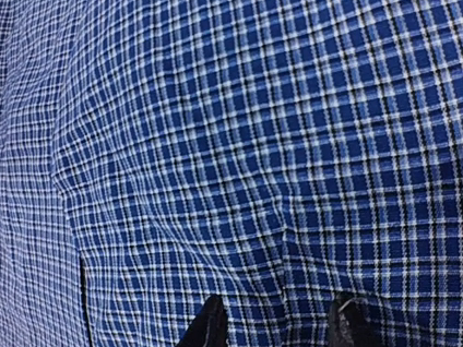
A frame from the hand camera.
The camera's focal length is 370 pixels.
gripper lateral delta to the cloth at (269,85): 0.2 cm to the left
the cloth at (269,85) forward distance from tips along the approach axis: 3.8 cm
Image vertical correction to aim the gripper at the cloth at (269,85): up
